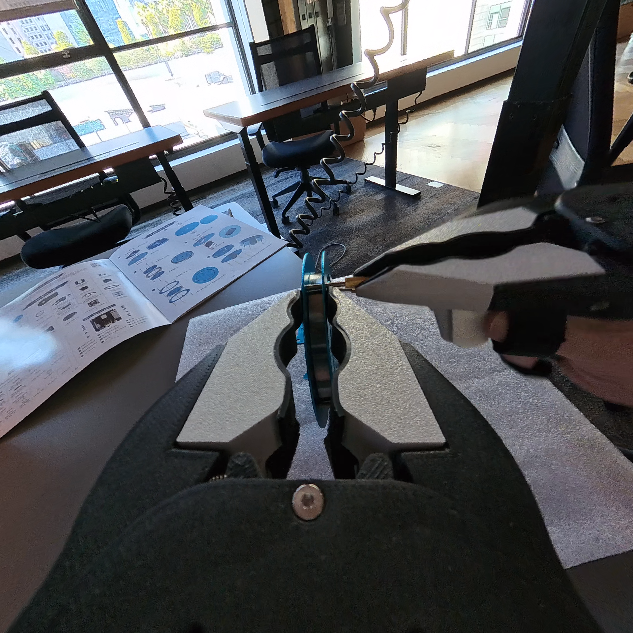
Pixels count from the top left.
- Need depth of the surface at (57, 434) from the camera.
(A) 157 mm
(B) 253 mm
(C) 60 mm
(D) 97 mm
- (B)
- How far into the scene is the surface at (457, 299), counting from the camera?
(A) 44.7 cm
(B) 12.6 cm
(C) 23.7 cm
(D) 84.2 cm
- (B)
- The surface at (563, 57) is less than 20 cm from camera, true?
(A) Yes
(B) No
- (B)
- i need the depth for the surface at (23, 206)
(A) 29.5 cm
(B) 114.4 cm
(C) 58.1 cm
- (B)
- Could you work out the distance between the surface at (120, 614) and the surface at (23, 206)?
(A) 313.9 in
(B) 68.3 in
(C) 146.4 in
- (B)
